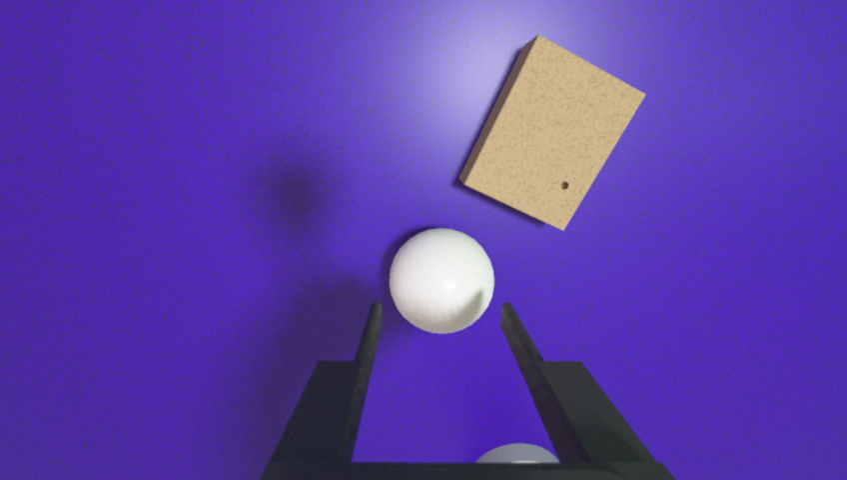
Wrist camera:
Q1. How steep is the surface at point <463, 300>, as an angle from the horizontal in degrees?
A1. 20 deg

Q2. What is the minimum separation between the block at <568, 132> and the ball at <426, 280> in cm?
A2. 3 cm

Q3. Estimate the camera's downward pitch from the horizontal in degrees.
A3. 72 deg

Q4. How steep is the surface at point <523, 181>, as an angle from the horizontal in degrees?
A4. 0 deg

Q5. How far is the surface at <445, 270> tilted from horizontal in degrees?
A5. 36 deg

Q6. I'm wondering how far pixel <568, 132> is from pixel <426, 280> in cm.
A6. 12 cm

